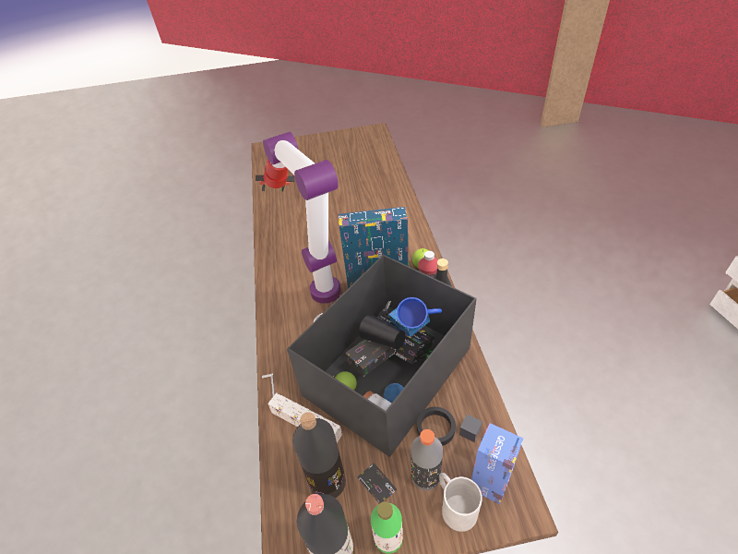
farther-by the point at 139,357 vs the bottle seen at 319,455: 1.50 meters
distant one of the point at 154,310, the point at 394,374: the point at 154,310
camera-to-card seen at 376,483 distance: 1.17 meters
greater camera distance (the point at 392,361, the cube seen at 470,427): the point at 392,361
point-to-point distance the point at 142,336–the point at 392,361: 1.72 meters
